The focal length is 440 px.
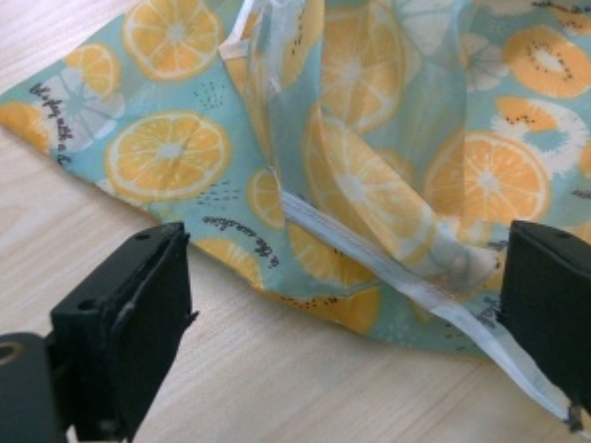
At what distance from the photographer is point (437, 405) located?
0.521ft

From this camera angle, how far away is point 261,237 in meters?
0.178

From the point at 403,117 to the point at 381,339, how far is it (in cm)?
8.1

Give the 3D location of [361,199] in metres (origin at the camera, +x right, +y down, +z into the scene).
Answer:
(0.019, -0.006, 0.125)

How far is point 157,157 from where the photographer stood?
194 millimetres

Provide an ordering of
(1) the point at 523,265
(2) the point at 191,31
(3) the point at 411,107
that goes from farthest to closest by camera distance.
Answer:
(2) the point at 191,31 → (3) the point at 411,107 → (1) the point at 523,265

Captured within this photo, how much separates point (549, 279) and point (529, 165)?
136 millimetres

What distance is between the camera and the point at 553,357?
78 mm

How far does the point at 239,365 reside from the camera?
0.165m

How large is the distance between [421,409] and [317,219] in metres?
0.081

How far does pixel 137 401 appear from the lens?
2.90 inches

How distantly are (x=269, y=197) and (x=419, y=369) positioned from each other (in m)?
0.091

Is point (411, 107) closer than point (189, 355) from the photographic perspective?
Yes

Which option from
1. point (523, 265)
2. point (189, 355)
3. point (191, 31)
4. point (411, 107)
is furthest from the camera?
point (191, 31)

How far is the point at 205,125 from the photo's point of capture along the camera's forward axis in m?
0.200

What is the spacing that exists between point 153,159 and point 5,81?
3.53 inches

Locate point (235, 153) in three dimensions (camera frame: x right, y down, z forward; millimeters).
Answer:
(-26, -30, 195)

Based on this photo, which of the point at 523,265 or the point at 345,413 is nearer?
the point at 523,265

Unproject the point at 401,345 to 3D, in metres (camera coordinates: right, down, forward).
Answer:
(0.041, 0.048, 0.167)

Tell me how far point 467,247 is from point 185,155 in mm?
128

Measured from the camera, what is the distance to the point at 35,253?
0.589 feet

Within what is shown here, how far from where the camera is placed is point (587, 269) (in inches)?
2.75

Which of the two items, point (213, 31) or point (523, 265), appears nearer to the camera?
point (523, 265)
